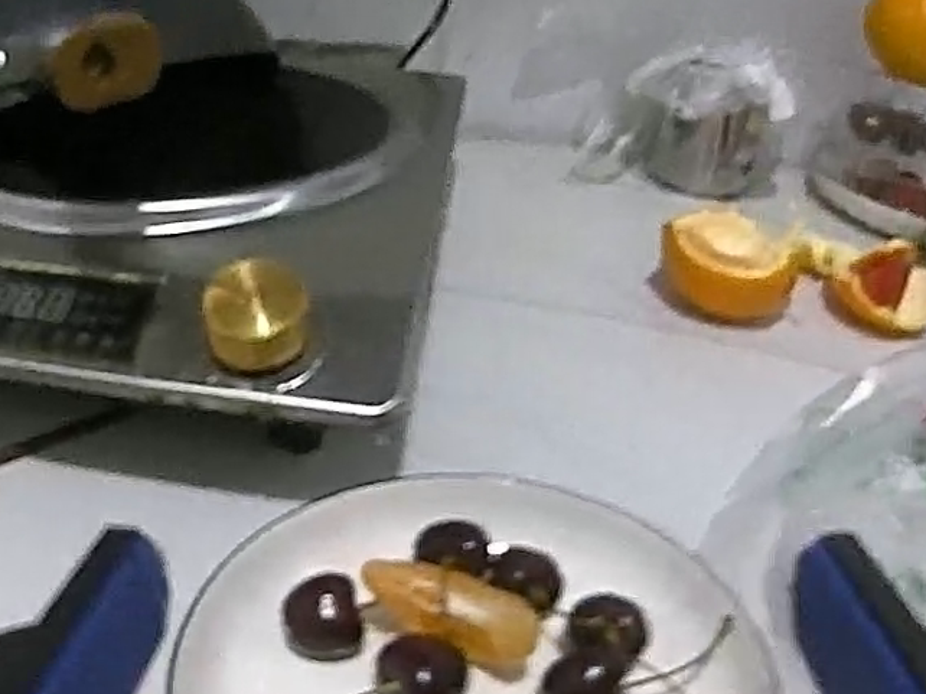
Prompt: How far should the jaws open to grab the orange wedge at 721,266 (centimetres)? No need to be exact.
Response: 8

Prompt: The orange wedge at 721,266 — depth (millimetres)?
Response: 489

